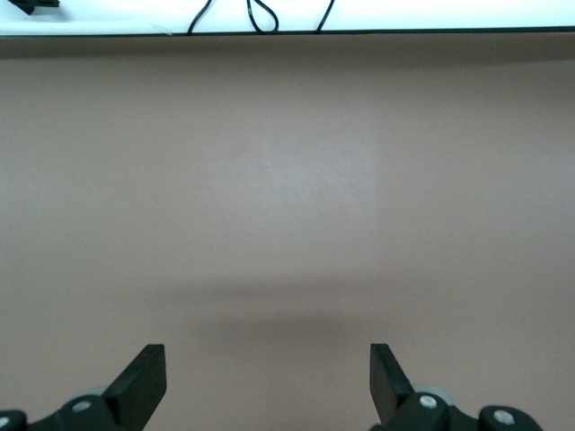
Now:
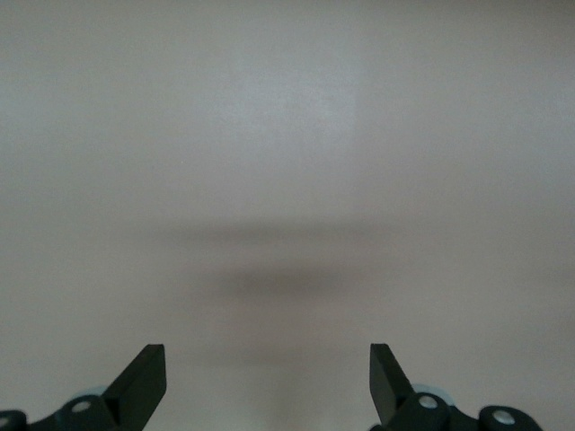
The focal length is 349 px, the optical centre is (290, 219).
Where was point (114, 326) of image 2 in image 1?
hidden
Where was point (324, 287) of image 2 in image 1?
[355, 368]
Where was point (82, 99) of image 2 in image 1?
[124, 193]
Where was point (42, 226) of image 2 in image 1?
[78, 314]
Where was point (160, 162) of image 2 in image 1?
[194, 249]
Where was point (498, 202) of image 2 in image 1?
[519, 276]
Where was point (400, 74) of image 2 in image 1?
[414, 163]
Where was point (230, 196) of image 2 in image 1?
[260, 279]
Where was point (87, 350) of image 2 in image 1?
out of view
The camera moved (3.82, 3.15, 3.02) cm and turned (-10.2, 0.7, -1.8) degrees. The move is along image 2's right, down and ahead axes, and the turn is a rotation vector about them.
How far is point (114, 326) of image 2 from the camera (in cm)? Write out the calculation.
In image 1: hidden, so can't triangulate
Depth ≈ 59.9 cm
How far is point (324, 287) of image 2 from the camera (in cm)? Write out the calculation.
In image 1: (355, 368)
Lens distortion: small
Without the rotation = (355, 368) rotated by (10.2, -0.7, 1.8) degrees = (344, 301)
Shift in x = 344 − 324 = 20 px
Pixels from centre = 344 − 290 = 54 px
Depth = (focal length × move right − pixels from centre × move ahead) / shift = (349 × 3.82 − 54 × 3.02) / 20 = (1333.18 − 163.08) / 20 = 1170.1 / 20 = 58.5 cm
